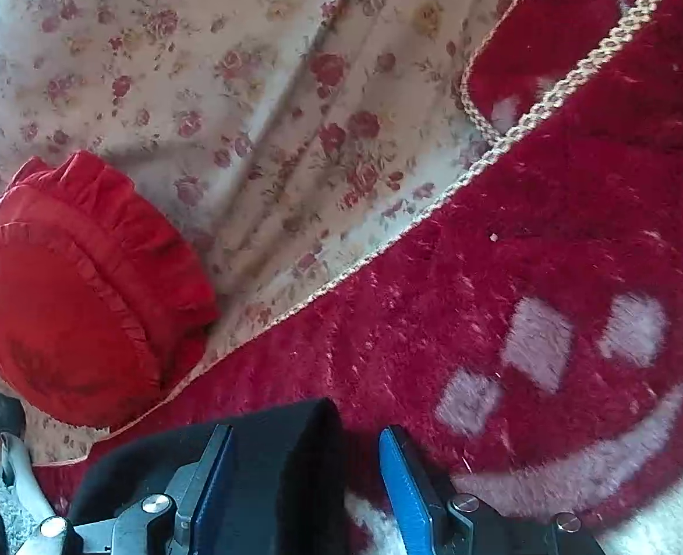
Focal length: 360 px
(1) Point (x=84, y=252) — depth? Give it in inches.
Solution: 9 inches
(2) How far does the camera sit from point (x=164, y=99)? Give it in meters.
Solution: 0.26 meters
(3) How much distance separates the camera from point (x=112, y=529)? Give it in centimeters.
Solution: 5 centimeters
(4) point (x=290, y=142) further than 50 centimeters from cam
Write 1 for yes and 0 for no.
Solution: 0
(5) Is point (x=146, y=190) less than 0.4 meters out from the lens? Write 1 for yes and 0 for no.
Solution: 1
